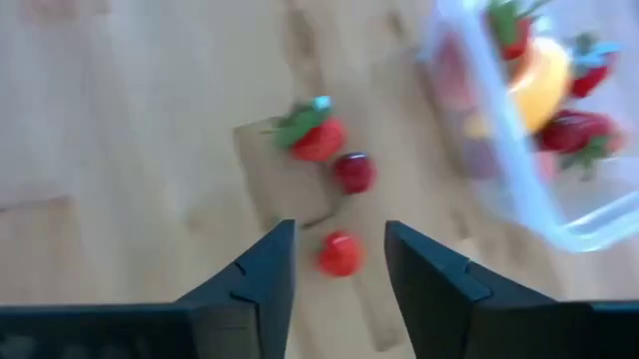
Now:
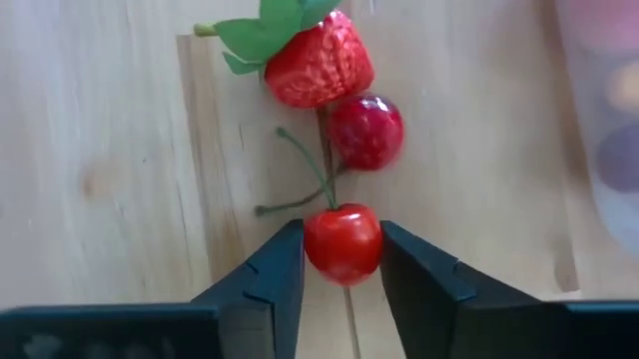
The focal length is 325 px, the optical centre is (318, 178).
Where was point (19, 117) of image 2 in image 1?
[144, 190]
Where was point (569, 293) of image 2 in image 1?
[467, 240]
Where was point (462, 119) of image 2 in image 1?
[395, 154]
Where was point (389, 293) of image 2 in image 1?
on the gripper
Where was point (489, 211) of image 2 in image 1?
[418, 202]
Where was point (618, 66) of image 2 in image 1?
[467, 116]
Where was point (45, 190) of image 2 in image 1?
[167, 232]
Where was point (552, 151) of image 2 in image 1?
[445, 164]
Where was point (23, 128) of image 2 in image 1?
[148, 196]
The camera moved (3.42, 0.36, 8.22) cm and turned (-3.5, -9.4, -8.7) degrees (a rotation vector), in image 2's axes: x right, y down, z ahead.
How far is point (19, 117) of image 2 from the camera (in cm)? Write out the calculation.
Same point in image 1: (144, 190)
Lens distortion: small
With the camera's turn undone = (144, 190) rotated by (3.5, 9.4, 8.7) degrees = (209, 149)
Parallax in x = 209 − 19 = 190 px
Pixels from centre = 209 − 318 = -109 px
Depth = (focal length × move right − pixels from centre × move ahead) / parallax = (325 × 3.42 − (-109) × 8.22) / 190 = (1111.5 − (-895.98)) / 190 = 2007.48 / 190 = 10.6 cm
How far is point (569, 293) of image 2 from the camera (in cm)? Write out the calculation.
Same point in image 1: (467, 240)
Lens distortion: small
With the camera's turn undone = (467, 240) rotated by (3.5, 9.4, 8.7) degrees = (524, 252)
Parallax in x = 524 − 569 = -45 px
Pixels from centre = 524 − 318 = 206 px
Depth = (focal length × move right − pixels from centre × move ahead) / parallax = (325 × 3.42 − 206 × 8.22) / (-45) = (1111.5 − 1693.32) / (-45) = -581.82 / (-45) = 12.9 cm
